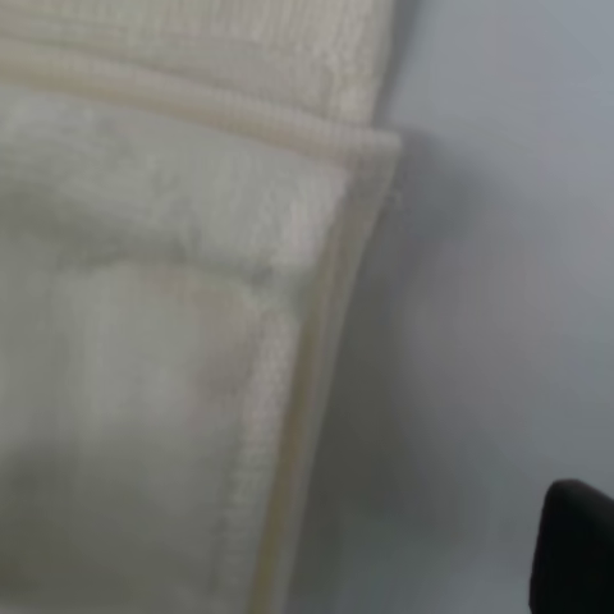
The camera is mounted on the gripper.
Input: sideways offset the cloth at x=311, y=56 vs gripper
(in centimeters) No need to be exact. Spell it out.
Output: Right: one centimetre
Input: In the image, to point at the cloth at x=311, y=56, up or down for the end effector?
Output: Up
